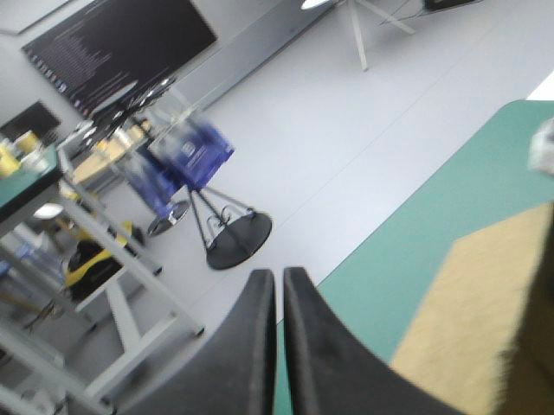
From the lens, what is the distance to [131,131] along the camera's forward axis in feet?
8.66

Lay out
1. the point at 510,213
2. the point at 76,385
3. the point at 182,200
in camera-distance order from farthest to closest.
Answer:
the point at 182,200
the point at 76,385
the point at 510,213

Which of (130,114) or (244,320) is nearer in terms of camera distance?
(244,320)

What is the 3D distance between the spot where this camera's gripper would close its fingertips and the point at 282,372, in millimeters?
546

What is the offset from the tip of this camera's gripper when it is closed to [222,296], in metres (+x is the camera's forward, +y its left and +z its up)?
(2.389, 0.299, -0.619)

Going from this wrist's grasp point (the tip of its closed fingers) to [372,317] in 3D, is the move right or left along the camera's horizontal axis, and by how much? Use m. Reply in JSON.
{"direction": "right", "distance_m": 0.136}

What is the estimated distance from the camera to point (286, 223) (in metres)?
2.78

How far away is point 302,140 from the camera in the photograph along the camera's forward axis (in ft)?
12.09

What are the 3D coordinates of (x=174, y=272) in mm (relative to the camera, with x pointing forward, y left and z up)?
(3086, 714, -625)

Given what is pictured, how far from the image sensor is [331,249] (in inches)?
90.68

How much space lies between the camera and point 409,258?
25.50 inches

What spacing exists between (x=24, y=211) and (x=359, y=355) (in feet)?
6.32

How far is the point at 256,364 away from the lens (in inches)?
2.85

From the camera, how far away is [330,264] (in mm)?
2210

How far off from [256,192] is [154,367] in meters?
1.49

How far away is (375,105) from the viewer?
3449mm

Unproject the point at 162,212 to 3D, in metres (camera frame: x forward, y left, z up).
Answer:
(2.508, 0.651, -0.153)

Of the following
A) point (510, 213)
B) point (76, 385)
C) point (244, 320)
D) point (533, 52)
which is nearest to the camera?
point (244, 320)

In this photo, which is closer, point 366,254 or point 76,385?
point 366,254

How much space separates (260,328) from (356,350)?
0.02 meters

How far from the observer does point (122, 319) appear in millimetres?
2570

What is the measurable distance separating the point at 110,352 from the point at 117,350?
7.2 cm

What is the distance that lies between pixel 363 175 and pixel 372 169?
7.0 centimetres

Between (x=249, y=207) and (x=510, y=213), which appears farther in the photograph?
(x=249, y=207)

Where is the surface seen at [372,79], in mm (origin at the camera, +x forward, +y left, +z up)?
(3914, -902, 971)

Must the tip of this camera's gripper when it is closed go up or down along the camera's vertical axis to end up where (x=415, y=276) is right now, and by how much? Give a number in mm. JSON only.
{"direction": "down", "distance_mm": 98}

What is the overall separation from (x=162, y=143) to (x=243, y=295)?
8.039 feet
